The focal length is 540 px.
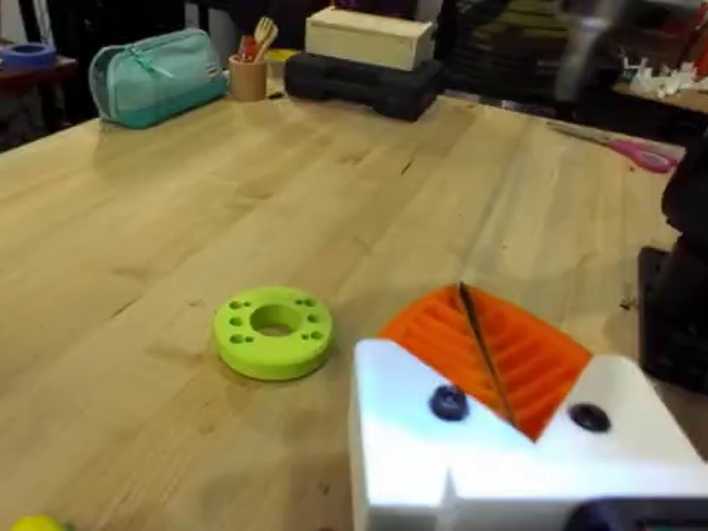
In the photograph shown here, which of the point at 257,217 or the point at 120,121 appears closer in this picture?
the point at 257,217

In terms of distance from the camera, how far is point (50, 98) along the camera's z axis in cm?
186.0

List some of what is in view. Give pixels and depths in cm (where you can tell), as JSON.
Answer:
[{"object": "blue-headed screw", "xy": [449, 401]}, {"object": "green disc", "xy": [273, 332], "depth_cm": 40.9}]

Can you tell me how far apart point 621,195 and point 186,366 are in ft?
1.898

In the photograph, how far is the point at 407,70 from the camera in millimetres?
862

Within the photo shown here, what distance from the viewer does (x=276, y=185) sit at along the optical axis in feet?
2.039

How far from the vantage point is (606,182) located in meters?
0.725

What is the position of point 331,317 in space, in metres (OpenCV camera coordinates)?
(-0.019, 0.043, 0.435)

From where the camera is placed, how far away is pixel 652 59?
1836mm

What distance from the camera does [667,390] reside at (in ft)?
1.339

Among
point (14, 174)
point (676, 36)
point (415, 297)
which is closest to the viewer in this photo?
point (415, 297)

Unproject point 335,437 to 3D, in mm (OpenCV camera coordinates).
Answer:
(-12, 110, 341)

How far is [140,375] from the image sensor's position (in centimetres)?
36.4

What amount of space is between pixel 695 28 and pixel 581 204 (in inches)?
60.19

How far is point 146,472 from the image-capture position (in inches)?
12.02

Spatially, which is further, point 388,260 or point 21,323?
point 388,260

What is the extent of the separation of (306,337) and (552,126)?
0.683 m

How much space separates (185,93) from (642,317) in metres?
0.655
